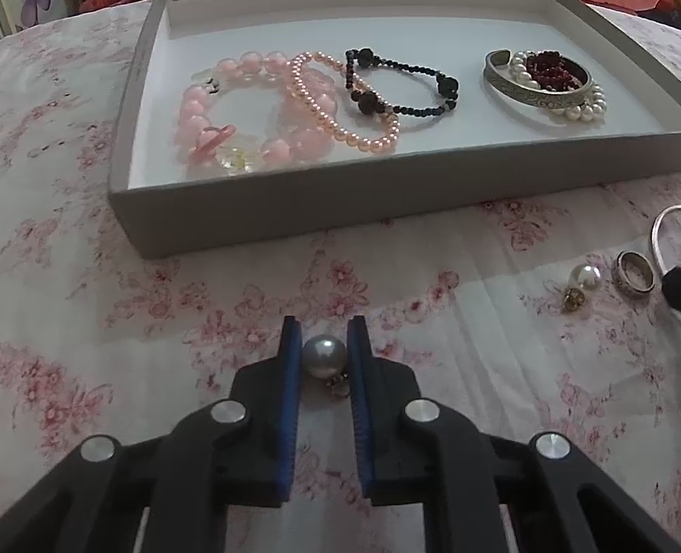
Is the surface at (133, 467) out past 130 mm from the camera? (Y/N) N
What's the distance from my viewpoint to the surface at (65, 25) in millimeters? Just the number. 264
Give an estimate of the distance between the surface at (65, 25) and the surface at (133, 467). Report lengths in millimeters. Just the number. 375
Tell me the depth offset from the surface at (76, 142) to the surface at (160, 3). Report lengths in millimeters. Just the number. 34
Would you say the surface at (42, 264) sits under 73 mm away from the camera? (Y/N) N
